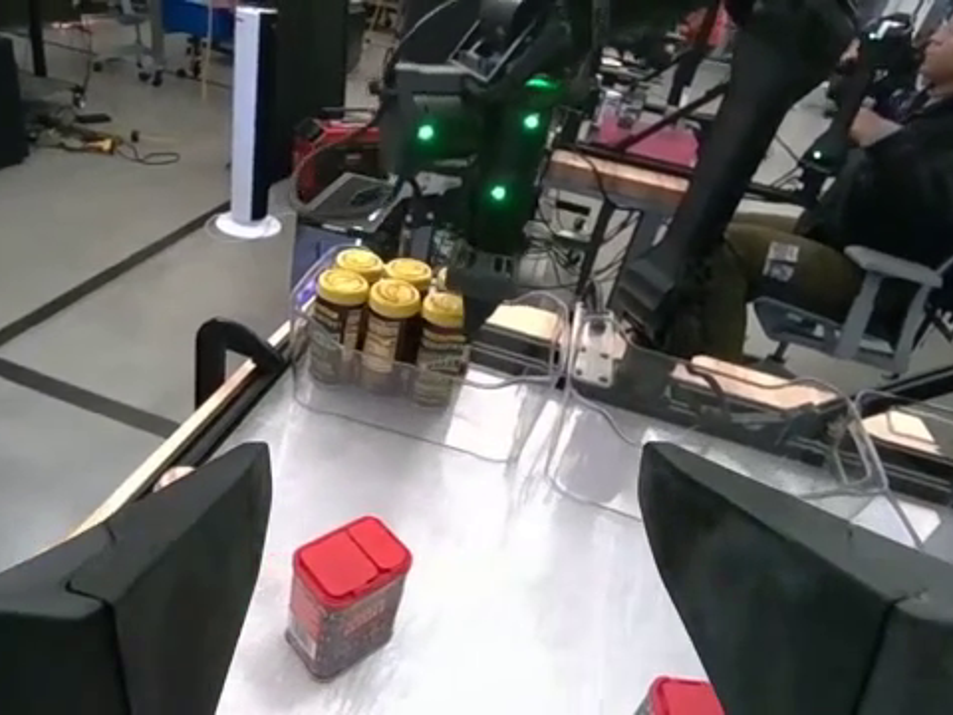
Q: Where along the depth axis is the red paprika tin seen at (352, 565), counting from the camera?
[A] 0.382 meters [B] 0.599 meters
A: A
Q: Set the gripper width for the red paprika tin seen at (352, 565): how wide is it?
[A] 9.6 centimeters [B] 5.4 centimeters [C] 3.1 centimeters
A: A
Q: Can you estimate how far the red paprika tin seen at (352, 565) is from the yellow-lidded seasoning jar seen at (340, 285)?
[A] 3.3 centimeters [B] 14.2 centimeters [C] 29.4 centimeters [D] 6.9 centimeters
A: C
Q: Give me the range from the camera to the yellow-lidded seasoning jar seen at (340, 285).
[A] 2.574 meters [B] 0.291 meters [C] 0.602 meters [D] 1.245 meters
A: C
